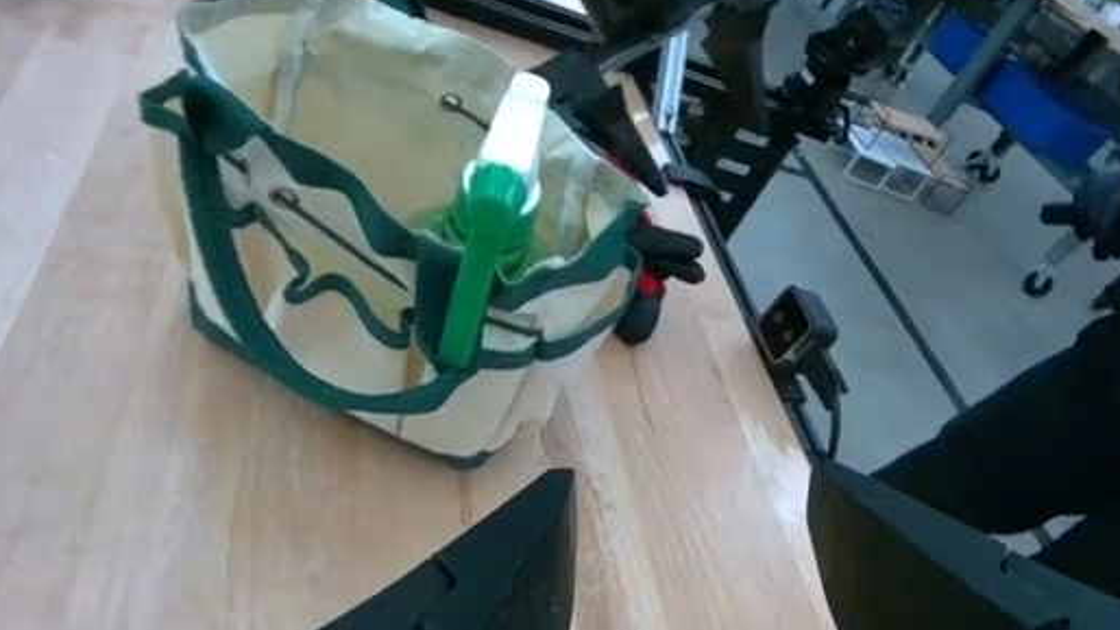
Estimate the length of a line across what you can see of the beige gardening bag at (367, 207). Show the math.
Real span ≈ 19.8 cm
Edges: (142, 106), (614, 319)
Span in the image = √((614 − 142)² + (319 − 106)²) = 518 px
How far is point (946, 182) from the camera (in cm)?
364.4
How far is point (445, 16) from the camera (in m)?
0.686
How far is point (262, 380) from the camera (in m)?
0.332
